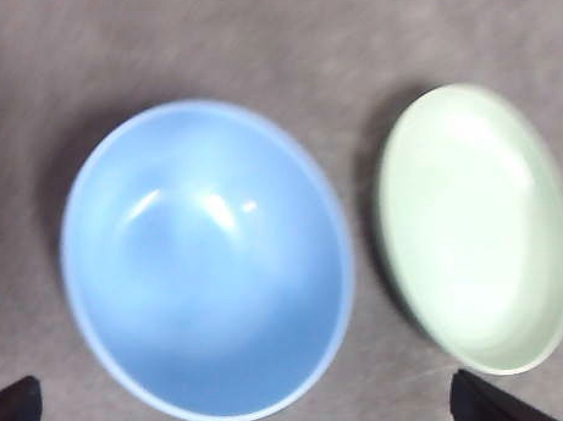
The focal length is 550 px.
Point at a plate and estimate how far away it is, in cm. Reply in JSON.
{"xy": [478, 226], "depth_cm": 40.7}
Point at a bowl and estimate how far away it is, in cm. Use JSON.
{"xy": [209, 259], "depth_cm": 28.6}
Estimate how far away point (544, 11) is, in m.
0.525
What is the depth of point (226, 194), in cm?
28.4
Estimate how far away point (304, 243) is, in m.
0.284
